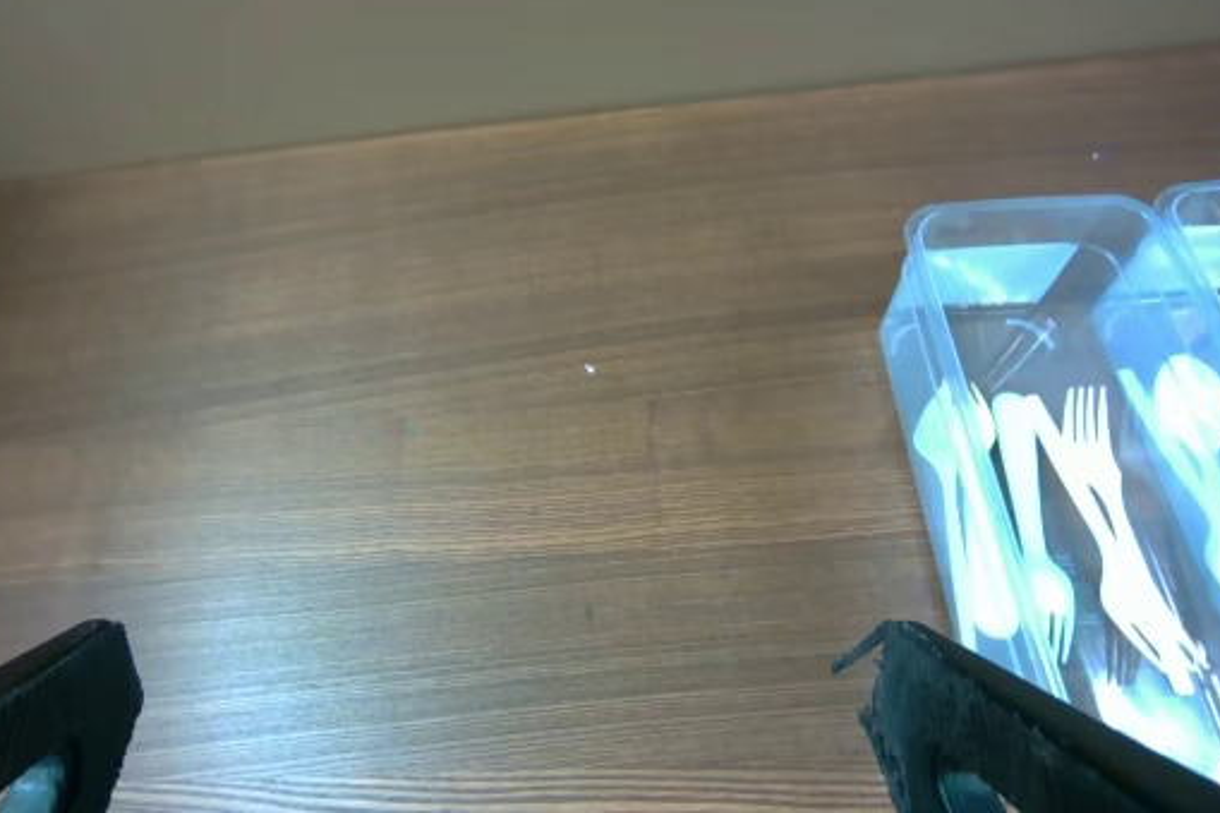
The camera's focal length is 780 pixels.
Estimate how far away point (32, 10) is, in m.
0.571
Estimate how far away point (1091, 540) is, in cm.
43.1
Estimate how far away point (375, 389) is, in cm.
54.6
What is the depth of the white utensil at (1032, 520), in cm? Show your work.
Physical size ~ 15.5 cm
Edge pixels: (1002, 394), (1066, 657)
Size in pixels = sqrt((1066 - 1002)**2 + (657 - 394)**2) = 271 px
Depth = focal length * physical size / size in pixels = 780 * 15.5 / 271 = 44.6 cm
